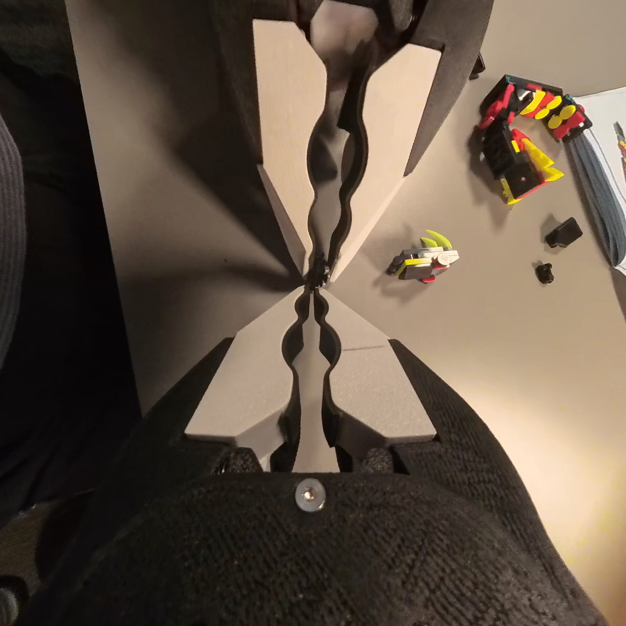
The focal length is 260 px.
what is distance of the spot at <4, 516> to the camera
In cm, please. about 18.4 cm
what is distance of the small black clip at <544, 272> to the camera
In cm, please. about 18.8 cm
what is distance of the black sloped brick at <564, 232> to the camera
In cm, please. about 18.8 cm
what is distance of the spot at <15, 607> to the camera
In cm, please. about 18.6 cm
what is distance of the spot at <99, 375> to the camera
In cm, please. about 20.1 cm
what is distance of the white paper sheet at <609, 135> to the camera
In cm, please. about 20.0 cm
